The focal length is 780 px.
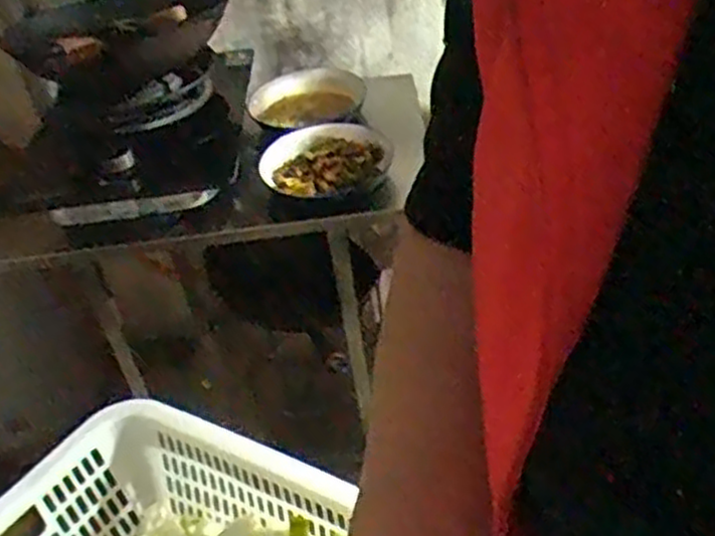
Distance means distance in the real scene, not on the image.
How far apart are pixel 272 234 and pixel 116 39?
348 millimetres

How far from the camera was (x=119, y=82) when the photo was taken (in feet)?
3.759

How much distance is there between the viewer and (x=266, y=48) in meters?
1.383

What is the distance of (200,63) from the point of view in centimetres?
122.1

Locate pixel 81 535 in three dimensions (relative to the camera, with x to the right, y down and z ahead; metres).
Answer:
(-0.305, 0.296, 0.883)

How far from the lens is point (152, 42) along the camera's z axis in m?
1.115

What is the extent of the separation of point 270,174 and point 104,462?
18.05 inches

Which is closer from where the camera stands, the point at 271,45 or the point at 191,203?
the point at 191,203

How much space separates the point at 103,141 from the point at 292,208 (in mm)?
356

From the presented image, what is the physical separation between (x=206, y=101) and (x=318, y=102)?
242 mm

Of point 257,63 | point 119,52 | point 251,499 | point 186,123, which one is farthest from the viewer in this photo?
point 257,63

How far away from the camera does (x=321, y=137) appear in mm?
1199

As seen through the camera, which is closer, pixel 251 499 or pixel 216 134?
pixel 251 499

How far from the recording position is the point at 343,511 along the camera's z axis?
78.1 cm

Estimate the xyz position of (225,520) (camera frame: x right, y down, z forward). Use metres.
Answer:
(-0.145, 0.278, 0.875)

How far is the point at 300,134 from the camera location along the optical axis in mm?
1201

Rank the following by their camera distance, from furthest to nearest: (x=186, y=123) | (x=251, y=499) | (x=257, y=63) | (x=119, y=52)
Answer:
(x=257, y=63) > (x=186, y=123) > (x=119, y=52) > (x=251, y=499)

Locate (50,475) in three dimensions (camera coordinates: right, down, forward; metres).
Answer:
(-0.323, 0.218, 0.841)

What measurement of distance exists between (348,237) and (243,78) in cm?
37.2

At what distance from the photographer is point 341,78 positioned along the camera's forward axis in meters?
1.426

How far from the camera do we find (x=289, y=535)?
2.628ft

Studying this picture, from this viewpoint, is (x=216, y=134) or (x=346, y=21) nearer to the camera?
(x=216, y=134)

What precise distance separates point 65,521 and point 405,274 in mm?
633
